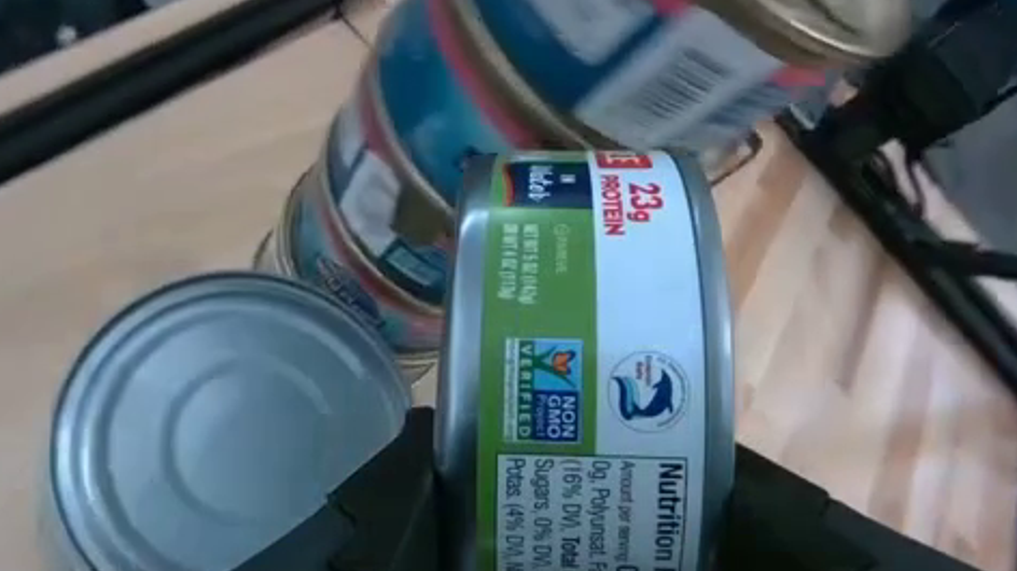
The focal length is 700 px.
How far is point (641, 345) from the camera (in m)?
0.079
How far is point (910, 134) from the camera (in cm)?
65.2
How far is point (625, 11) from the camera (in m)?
0.117
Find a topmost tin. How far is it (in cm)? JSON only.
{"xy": [669, 31], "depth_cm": 11.7}
